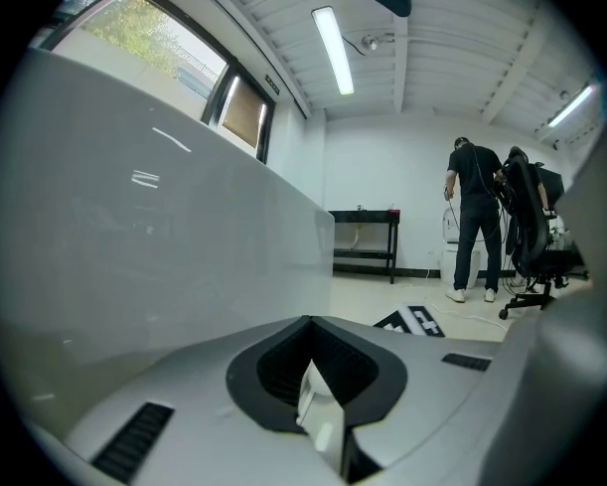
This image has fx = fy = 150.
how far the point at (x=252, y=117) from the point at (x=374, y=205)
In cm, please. 207 cm
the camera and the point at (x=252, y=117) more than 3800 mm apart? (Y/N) N
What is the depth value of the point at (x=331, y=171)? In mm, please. 2252 mm
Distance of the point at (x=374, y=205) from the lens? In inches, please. 80 in
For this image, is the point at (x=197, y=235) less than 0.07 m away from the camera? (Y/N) N
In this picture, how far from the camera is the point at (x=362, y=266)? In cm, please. 213 cm
